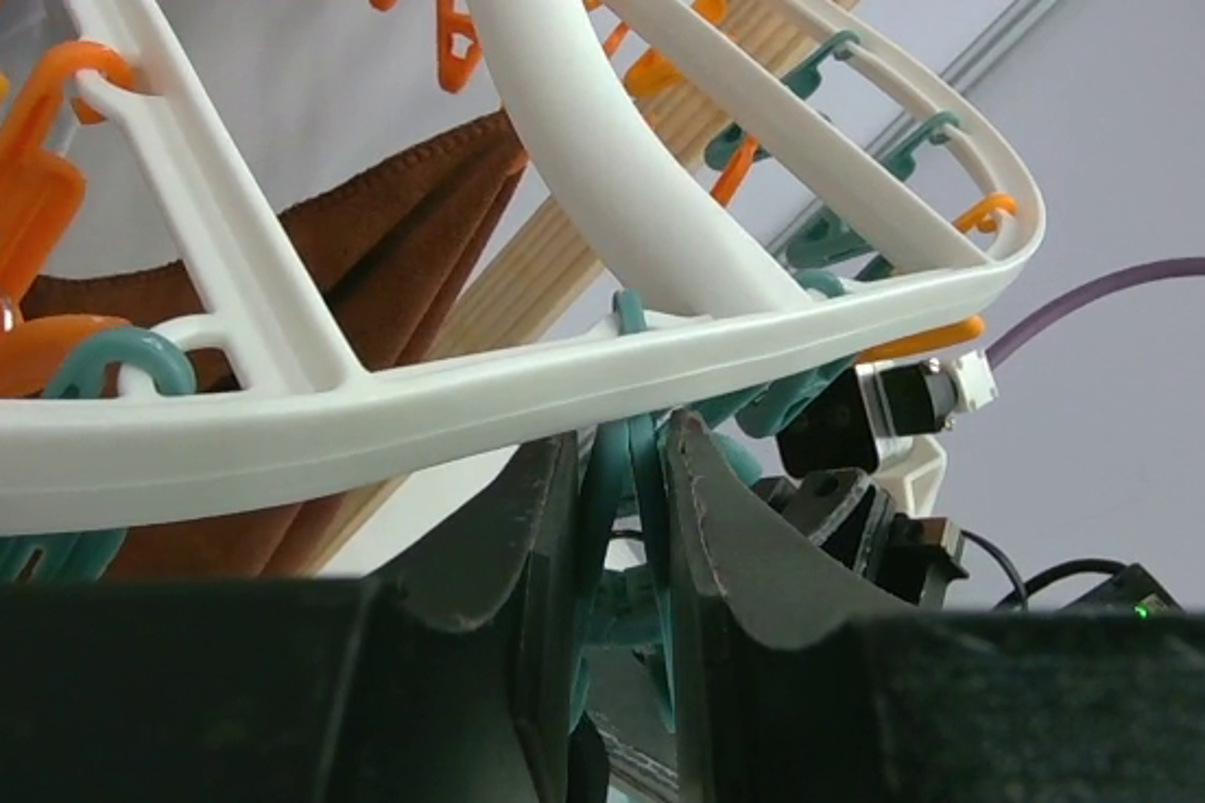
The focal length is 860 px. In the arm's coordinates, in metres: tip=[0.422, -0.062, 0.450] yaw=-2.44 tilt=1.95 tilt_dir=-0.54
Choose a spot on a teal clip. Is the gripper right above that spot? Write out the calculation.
Teal clip: pixel (84, 382)
Going straight down, the gripper lands at: (621, 433)
Offset right in the picture ≈ -0.067 m
Offset up in the picture ≈ -0.050 m (measured in the arm's xy plane; from this camera angle, the point appears above the landing spot)
Picture right, in the arm's axes = (cos(yaw), sin(yaw)) = (cos(-2.44), sin(-2.44)) = (-0.764, -0.645)
Picture up, in the arm's axes = (-sin(yaw), cos(yaw)) = (0.645, -0.764)
Move = offset right · picture right + offset up · picture up = -0.067 · (-0.764, -0.645) + (-0.050) · (0.645, -0.764) = (0.019, 0.081) m
New position = tip + move = (0.422, -0.062) + (0.019, 0.081) = (0.441, 0.019) m
Distance to move = √(0.019² + 0.081²) = 0.083 m
Lined up (within 0.02 m)? 0.083 ≥ 0.02, so no
